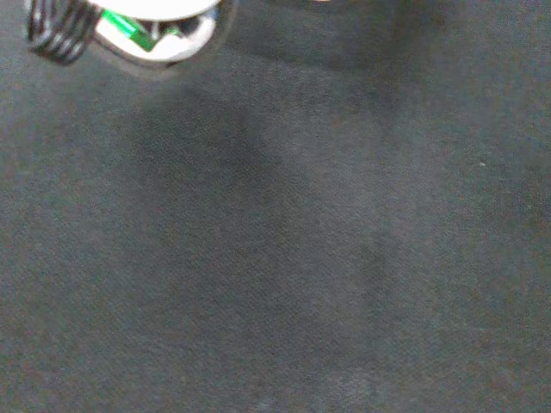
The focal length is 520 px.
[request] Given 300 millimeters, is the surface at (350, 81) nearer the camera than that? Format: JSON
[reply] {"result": true}
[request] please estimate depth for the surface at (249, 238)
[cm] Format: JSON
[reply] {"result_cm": 12.4}
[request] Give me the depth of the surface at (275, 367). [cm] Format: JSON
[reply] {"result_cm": 11.3}
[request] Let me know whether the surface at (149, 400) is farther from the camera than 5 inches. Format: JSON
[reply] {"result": false}
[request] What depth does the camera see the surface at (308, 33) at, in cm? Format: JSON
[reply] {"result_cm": 15.1}
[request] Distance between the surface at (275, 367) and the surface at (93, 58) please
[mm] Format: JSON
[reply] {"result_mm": 93}
